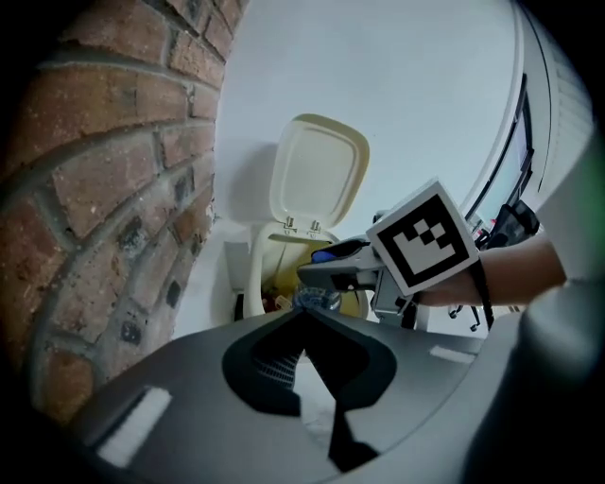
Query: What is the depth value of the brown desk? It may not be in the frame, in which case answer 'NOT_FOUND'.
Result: NOT_FOUND
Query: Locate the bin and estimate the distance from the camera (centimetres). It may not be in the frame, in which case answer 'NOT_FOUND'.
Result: (260, 269), 23.0 centimetres
